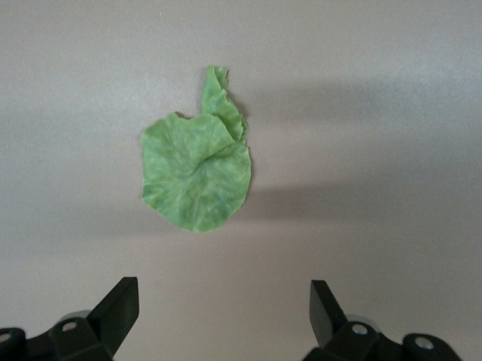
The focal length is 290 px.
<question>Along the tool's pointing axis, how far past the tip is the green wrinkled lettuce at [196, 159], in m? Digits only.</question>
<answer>0.104</answer>
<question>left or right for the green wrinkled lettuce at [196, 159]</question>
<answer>left</answer>
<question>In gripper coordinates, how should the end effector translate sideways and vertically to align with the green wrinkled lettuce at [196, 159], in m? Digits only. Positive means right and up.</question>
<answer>-0.031, 0.075</answer>
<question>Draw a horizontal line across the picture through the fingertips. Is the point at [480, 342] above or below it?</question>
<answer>below</answer>
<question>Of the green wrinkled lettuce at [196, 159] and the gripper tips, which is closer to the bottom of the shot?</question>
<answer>the gripper tips</answer>
